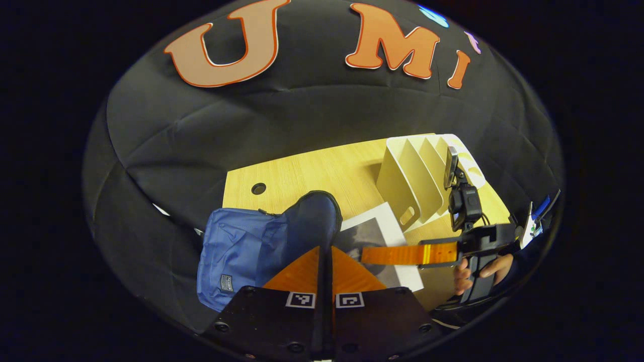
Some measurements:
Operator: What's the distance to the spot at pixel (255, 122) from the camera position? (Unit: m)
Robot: ~0.449 m
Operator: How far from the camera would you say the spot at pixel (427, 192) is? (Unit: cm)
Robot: ~37.1 cm
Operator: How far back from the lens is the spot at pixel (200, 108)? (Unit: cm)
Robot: ~31.9 cm
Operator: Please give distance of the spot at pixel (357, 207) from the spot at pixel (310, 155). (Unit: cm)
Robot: ~31.8 cm
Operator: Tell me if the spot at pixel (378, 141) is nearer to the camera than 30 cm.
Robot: no
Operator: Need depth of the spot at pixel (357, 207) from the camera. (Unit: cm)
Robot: ~49.2 cm
